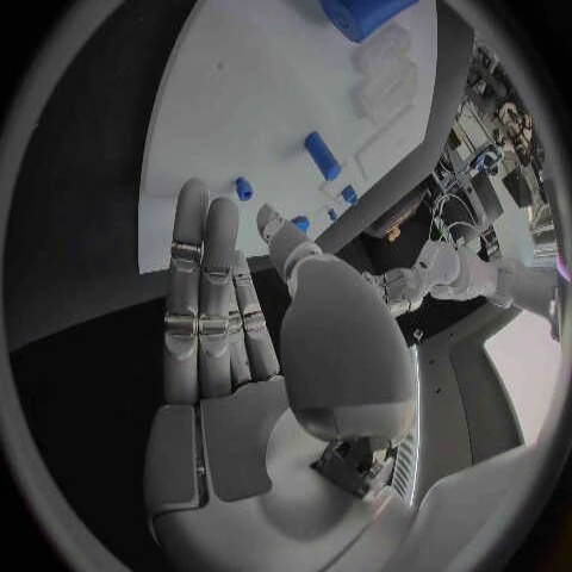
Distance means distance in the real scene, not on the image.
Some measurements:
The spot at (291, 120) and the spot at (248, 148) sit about 43 mm from each other.
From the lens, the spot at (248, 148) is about 119 mm away.
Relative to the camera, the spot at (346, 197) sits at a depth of 249 mm.
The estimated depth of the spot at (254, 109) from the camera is 92 mm.
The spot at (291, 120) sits 113 mm from the camera.
